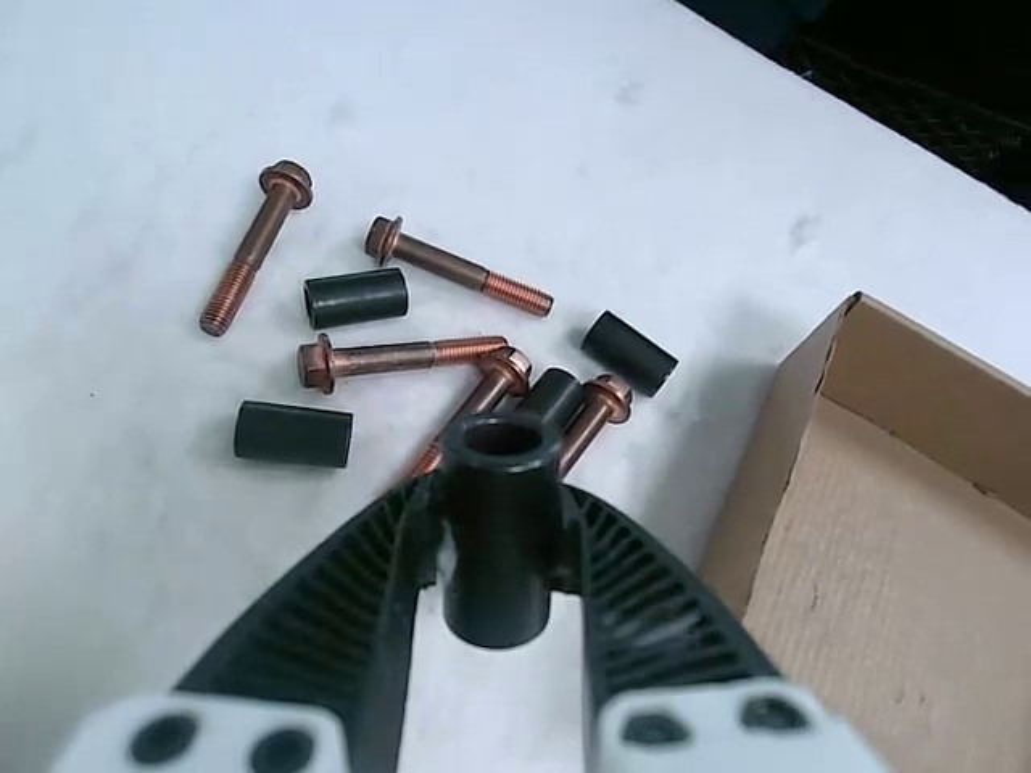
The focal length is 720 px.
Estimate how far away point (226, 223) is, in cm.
27.6
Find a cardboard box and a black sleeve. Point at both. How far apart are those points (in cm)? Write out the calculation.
Cardboard box: at (902, 516), depth ≈ 28.2 cm
Black sleeve: at (501, 522), depth ≈ 11.9 cm
Offset across the image ≈ 15.1 cm
Depth offset = 28.2 - 11.9 = 16.3 cm
Straight-line distance = √(offset across the image² + depth offset²) = √(15.1² + 16.3²) = 22.2 cm
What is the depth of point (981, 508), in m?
0.291
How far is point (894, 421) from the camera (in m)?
0.290
